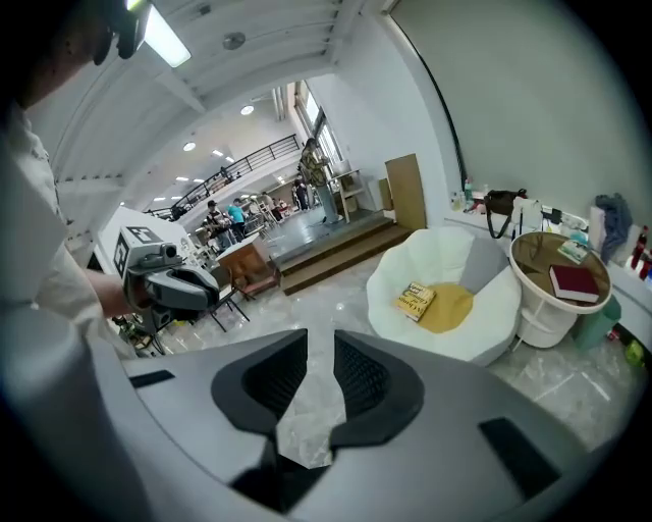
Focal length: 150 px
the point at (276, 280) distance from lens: 7.0ft
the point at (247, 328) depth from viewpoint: 5.1ft
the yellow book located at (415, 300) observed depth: 2.6ft
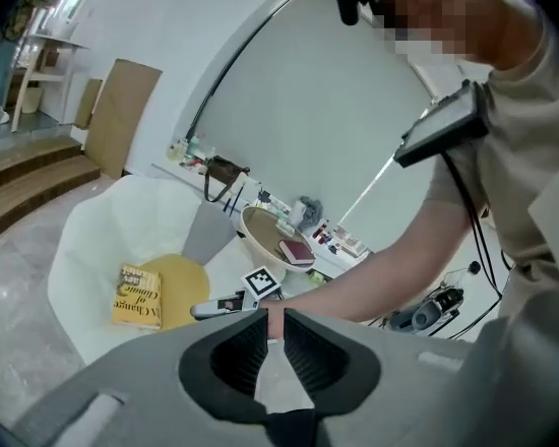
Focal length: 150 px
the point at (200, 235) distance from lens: 2.5ft
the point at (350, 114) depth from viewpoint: 3.8ft
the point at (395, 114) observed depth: 3.7ft
